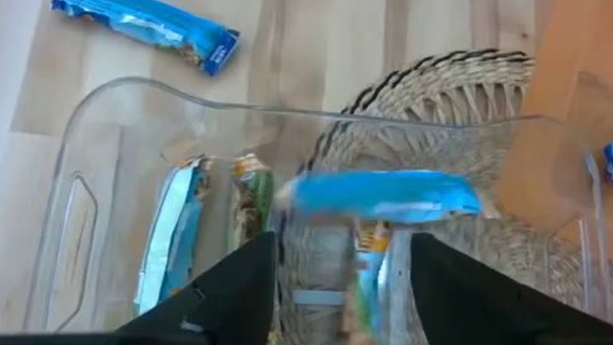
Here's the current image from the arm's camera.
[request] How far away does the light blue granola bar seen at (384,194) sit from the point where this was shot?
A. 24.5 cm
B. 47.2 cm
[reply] A. 24.5 cm
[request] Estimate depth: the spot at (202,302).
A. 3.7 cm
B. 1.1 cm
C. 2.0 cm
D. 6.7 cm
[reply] D. 6.7 cm
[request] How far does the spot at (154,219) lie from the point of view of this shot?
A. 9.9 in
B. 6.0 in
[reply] A. 9.9 in
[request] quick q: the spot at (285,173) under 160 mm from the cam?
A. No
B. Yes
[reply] A. No
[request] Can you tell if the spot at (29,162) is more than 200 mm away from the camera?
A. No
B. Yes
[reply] B. Yes
